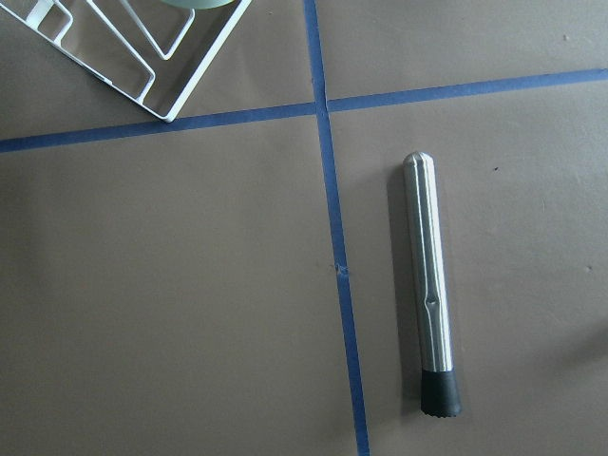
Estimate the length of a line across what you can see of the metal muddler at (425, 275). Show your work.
Actual span ≈ 20.8 cm
Edge pixels: (412, 153), (442, 416)
Span in pixels = √((442 - 412)² + (416 - 153)²) = 265 px
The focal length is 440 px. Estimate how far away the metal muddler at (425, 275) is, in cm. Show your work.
Distance = focal length × actual span / span in pixels = 440 × 20.8 / 265 = 34.5 cm
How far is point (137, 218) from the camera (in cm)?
35.5
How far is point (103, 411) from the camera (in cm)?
35.9
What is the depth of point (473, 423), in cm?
36.9
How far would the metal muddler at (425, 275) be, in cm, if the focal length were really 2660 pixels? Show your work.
Distance = focal length × actual span / span in pixels = 2660 × 20.8 / 265 = 208.8 cm
